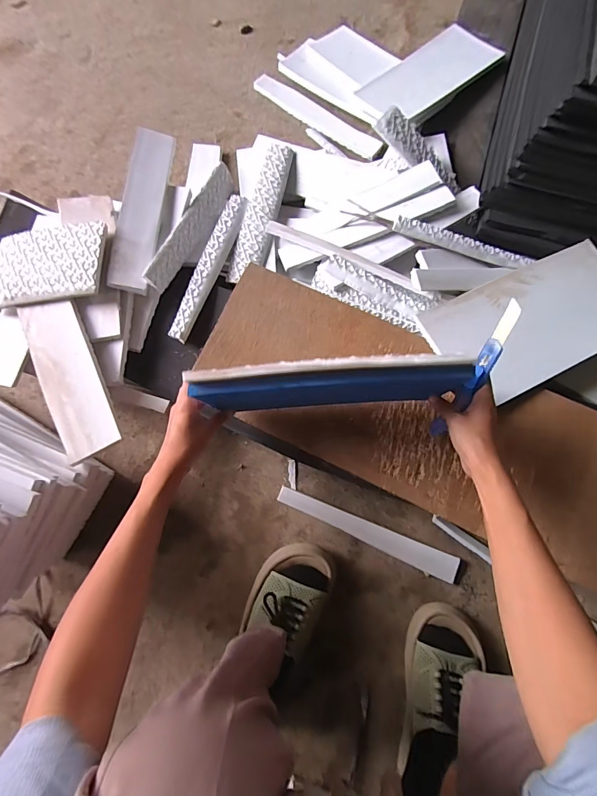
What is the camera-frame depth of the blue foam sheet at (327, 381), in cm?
43.0
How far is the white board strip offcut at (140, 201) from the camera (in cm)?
58.1
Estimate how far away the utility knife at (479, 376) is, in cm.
43.6
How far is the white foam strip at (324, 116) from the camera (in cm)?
72.4
